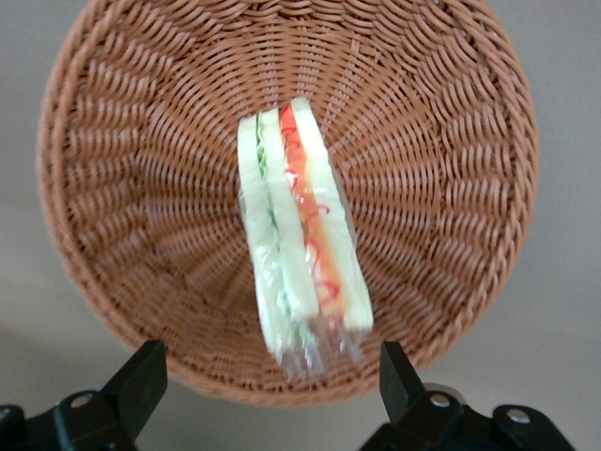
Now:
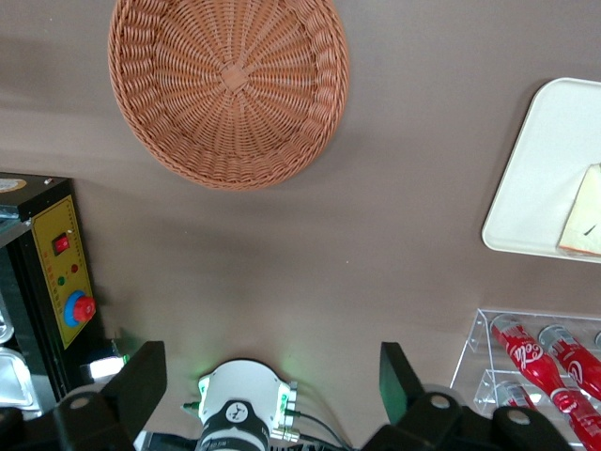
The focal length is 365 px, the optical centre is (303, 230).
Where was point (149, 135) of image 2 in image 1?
[96, 274]
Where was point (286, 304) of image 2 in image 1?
out of view
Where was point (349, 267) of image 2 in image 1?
out of view
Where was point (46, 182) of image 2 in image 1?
out of view
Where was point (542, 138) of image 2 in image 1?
out of view
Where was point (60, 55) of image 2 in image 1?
out of view
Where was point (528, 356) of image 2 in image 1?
out of view
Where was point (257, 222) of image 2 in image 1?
[268, 432]
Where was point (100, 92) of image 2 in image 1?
[26, 167]
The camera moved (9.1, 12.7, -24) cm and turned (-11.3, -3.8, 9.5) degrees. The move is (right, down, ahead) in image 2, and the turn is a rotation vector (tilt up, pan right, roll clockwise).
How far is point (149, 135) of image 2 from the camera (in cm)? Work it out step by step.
In image 1: (96, 274)
Lens distortion: small
With the camera's turn undone = (96, 274) rotated by (11.3, 3.8, -9.5) degrees = (133, 232)
Parallax in y = 232 - 135 = 97 px
Pixels from centre = 232 - 230 = 2 px
Depth = (focal length * move down - pixels from centre * move ahead) / parallax = (365 * 12.7 - 2 * (-24)) / 97 = (4635.5 - (-48)) / 97 = 4683.5 / 97 = 48.3 cm
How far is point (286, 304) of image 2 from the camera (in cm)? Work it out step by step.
In image 1: out of view, so can't triangulate
Depth ~ 66.7 cm
